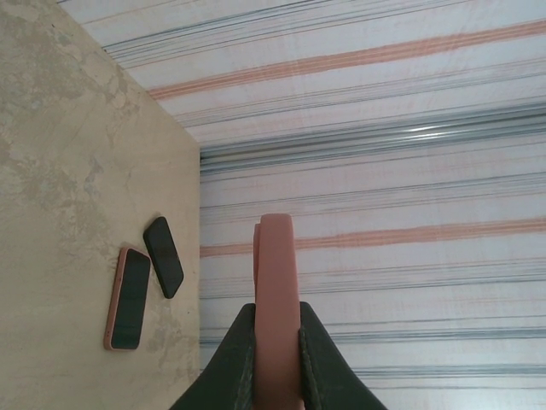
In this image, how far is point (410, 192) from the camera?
813 mm

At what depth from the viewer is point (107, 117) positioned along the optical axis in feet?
1.685

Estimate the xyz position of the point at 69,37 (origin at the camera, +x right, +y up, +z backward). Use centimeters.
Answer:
(-27.3, 22.6, -44.9)

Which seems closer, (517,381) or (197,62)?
(197,62)

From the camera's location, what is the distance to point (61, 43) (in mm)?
434

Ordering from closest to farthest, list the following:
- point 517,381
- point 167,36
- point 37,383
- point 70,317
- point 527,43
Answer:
point 37,383
point 70,317
point 167,36
point 527,43
point 517,381

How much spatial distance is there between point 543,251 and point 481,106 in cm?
35.1

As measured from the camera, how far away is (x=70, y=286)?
41.0cm

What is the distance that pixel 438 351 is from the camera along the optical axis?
2.373 ft

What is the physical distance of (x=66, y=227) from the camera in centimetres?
41.3

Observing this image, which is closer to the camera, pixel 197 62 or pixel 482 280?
pixel 197 62

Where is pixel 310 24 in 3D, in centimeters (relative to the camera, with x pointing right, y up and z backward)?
(6.1, 27.0, -50.0)

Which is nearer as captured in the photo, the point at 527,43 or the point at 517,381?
the point at 527,43

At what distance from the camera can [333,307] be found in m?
0.785

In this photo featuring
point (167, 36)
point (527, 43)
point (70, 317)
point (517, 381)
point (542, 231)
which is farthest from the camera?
point (542, 231)

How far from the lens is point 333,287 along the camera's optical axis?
796 millimetres

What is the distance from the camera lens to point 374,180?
83.6cm

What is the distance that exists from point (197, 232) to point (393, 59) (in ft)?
1.828

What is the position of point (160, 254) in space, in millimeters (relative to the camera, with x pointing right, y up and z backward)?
(-200, -94, -611)

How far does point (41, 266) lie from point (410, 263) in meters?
0.717

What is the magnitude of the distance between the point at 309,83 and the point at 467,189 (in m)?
0.467

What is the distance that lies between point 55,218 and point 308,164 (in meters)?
0.614

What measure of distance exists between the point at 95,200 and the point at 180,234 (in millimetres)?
264
